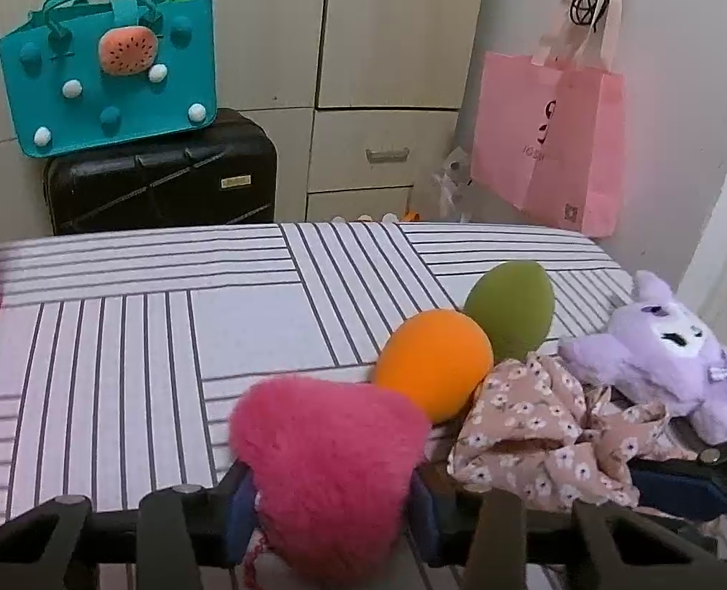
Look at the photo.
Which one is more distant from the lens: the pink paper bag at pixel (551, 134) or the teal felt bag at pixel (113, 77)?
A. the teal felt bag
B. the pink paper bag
B. the pink paper bag

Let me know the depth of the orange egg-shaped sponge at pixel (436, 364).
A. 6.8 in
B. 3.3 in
A. 6.8 in

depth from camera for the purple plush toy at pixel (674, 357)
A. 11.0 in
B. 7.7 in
B. 7.7 in

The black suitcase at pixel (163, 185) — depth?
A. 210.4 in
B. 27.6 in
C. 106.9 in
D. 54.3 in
B. 27.6 in

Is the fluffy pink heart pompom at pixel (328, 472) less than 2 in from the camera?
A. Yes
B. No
B. No

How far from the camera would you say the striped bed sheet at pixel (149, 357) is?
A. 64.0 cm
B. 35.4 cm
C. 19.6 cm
C. 19.6 cm

